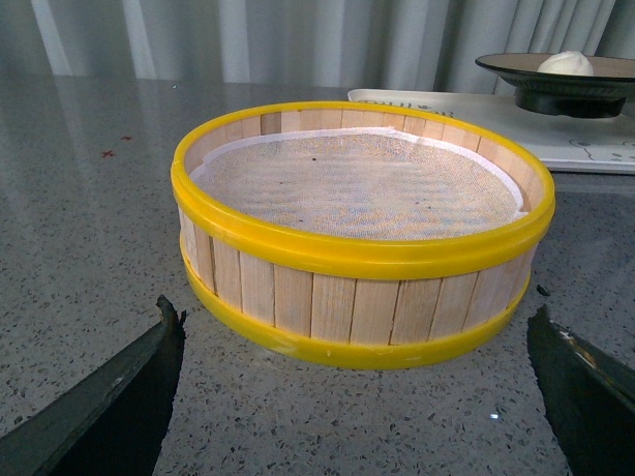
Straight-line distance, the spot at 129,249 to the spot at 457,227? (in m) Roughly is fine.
0.21 m

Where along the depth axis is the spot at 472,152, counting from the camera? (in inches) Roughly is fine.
12 in

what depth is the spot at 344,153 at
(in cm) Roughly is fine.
34 cm

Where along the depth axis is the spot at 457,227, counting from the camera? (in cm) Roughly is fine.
25 cm

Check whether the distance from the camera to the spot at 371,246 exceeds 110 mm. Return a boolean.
true

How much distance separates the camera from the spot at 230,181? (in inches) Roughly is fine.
11 in

